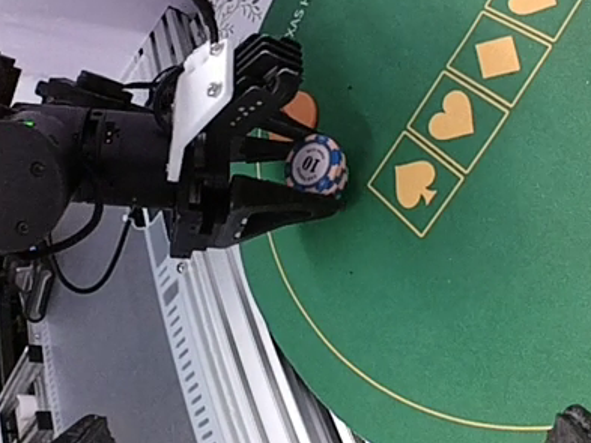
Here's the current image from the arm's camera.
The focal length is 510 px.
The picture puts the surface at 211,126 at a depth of 25.2 centimetres.
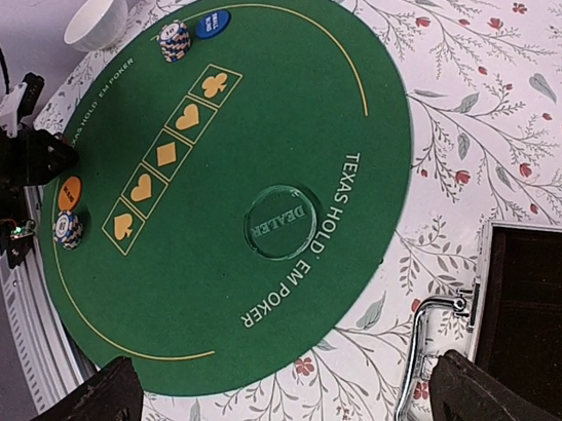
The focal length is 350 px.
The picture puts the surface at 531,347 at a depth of 18.5 centimetres.
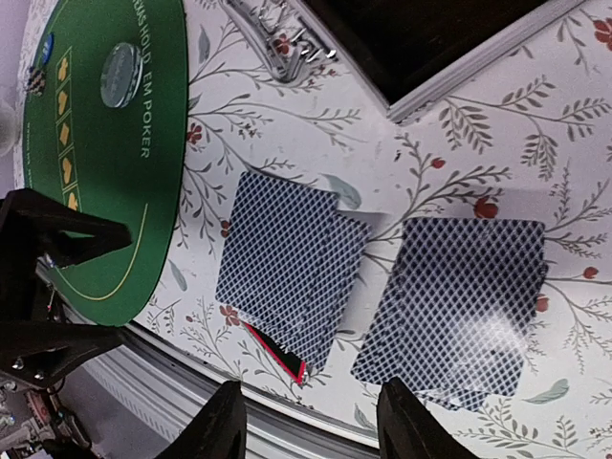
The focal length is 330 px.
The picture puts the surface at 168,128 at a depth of 22.1 centimetres.
